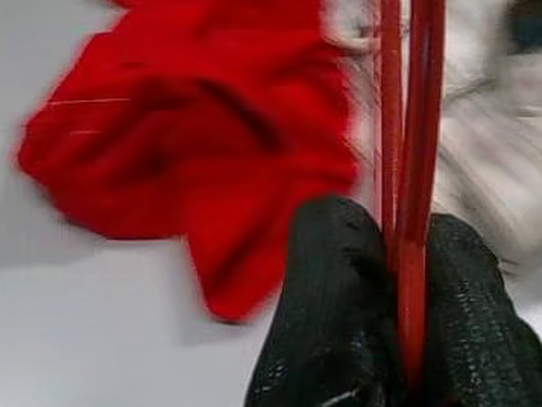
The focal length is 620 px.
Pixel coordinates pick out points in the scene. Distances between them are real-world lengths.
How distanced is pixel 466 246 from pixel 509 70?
0.804 feet

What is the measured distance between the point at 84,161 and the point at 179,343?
0.320ft

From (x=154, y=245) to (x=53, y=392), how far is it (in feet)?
0.259

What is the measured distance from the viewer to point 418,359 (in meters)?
0.064

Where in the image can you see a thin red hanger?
(406, 110)

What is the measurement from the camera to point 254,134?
0.280 metres

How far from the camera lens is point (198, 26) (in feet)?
1.319

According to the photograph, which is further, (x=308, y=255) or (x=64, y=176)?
(x=64, y=176)

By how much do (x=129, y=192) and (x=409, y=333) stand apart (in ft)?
0.790

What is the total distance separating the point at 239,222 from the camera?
24.9cm

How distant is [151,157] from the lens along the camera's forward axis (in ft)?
0.965

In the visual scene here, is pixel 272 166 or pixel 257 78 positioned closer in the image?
pixel 272 166

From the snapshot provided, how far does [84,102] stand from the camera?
0.932 ft

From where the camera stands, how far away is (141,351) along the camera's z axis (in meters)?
0.240

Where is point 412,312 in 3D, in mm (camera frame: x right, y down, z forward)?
(16, 12, 67)

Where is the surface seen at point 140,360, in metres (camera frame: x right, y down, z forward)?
(-0.048, 0.058, 0.237)

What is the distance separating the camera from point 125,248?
0.289 m
